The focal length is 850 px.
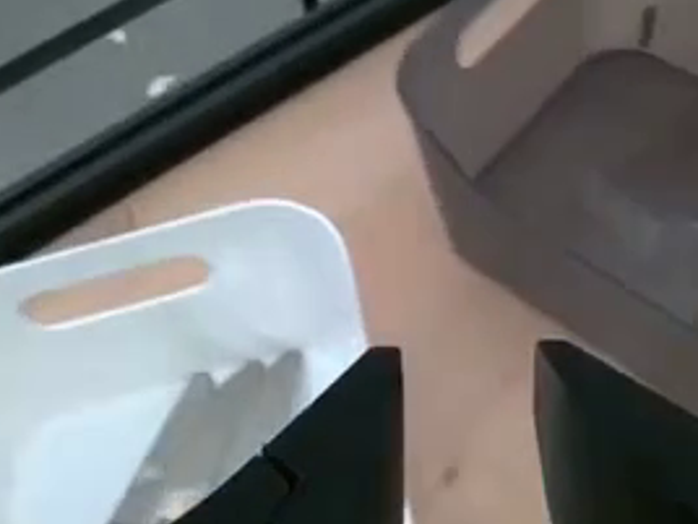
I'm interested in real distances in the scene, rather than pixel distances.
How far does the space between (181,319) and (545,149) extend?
0.504ft

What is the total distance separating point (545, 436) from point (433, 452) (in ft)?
0.58

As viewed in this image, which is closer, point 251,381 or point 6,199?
point 251,381

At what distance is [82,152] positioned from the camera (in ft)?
1.08

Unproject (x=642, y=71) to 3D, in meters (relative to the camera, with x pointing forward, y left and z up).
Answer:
(0.335, -0.120, 0.077)

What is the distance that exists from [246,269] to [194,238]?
0.02 m

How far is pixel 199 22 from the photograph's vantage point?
1.63 m

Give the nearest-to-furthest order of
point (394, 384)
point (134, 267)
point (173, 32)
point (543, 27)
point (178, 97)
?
point (394, 384) < point (134, 267) < point (543, 27) < point (178, 97) < point (173, 32)

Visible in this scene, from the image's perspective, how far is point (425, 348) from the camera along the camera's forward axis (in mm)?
291

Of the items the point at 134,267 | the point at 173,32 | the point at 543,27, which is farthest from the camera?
the point at 173,32

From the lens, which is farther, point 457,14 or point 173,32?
point 173,32

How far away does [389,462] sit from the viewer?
3.20 inches

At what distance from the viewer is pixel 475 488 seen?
264mm

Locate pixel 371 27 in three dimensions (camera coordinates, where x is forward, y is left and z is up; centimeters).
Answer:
(35.6, -1.0, 10.0)

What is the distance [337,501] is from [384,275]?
242 millimetres

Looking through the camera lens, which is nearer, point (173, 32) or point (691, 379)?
point (691, 379)

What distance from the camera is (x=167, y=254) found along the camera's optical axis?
0.777 ft

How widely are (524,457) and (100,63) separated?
4.969 feet

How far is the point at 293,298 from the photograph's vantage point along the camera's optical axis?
0.865ft

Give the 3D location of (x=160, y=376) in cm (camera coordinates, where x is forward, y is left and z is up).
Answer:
(29.1, 6.4, -3.9)

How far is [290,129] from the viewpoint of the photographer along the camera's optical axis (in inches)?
13.75

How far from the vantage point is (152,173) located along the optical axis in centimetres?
34.2

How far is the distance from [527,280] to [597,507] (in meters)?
0.20
